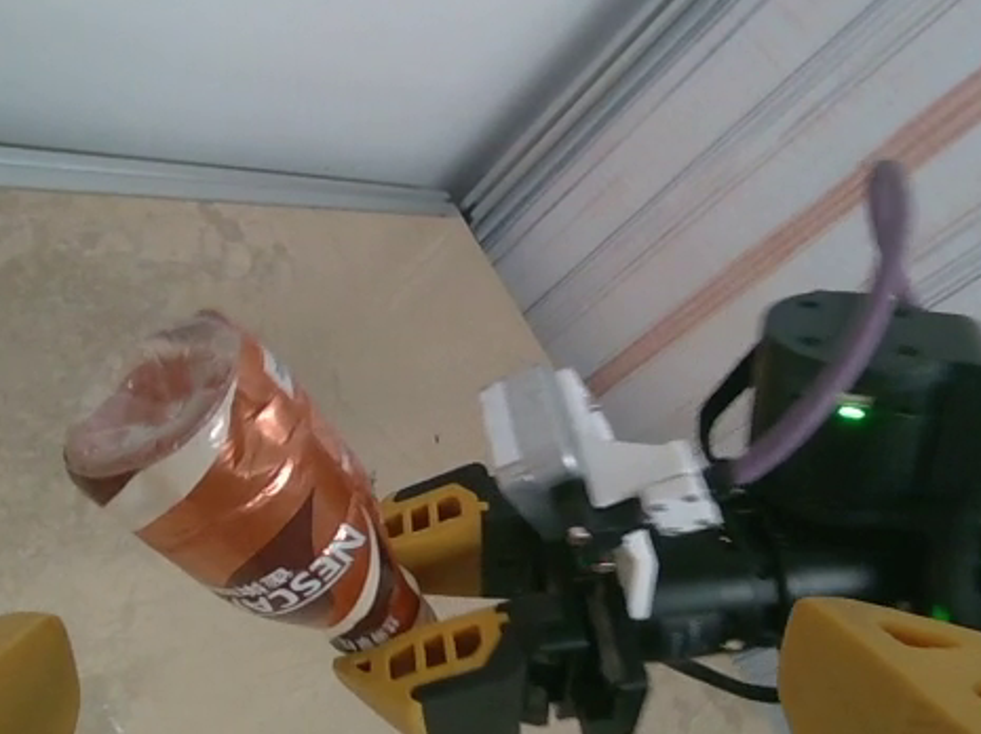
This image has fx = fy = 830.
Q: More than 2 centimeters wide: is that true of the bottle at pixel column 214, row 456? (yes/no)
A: Yes.
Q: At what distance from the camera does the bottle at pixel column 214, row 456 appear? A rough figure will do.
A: 20 centimeters.
